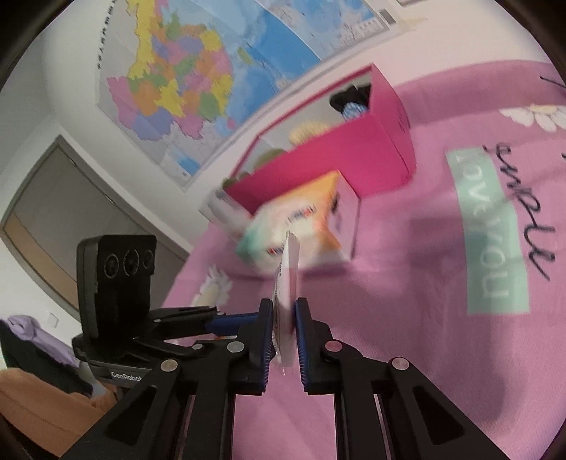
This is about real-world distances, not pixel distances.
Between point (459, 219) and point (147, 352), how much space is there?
246 millimetres

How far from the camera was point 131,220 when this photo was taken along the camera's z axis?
1.230m

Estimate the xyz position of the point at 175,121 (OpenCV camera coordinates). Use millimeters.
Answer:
(-316, -366, 496)

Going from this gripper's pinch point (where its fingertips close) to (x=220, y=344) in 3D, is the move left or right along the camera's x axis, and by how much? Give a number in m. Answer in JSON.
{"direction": "left", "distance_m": 0.040}

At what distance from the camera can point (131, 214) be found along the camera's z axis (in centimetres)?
122.5

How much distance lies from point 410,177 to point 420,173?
15 millimetres

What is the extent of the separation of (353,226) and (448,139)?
16.8 centimetres

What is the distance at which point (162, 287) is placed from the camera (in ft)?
4.291

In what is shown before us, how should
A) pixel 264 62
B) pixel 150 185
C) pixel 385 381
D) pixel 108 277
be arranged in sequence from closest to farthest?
1. pixel 385 381
2. pixel 108 277
3. pixel 264 62
4. pixel 150 185

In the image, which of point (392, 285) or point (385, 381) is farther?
point (392, 285)

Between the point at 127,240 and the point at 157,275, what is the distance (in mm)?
1396

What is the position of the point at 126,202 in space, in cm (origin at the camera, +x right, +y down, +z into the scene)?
(-110.7, -31.5, 119.9)

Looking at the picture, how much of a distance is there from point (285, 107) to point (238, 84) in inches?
4.39

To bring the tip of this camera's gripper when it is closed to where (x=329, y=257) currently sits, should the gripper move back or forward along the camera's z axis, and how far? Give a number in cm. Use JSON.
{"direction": "forward", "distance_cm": 6.2}

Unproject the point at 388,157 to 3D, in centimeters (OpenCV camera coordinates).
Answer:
(9.7, -8.4, 17.5)

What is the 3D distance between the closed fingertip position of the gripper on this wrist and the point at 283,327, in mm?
17

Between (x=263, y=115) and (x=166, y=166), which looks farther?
(x=166, y=166)

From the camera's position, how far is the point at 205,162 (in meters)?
0.616

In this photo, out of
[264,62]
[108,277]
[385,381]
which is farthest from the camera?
[264,62]

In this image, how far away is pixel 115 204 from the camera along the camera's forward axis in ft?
3.774

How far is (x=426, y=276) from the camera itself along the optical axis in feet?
0.425

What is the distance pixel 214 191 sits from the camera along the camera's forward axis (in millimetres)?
262

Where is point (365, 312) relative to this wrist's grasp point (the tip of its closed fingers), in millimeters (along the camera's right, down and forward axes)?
(59, 11, 21)

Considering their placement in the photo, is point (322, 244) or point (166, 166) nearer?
point (322, 244)

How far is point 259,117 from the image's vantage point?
1.341 feet

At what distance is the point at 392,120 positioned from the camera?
170mm

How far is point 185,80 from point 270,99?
22.8 cm
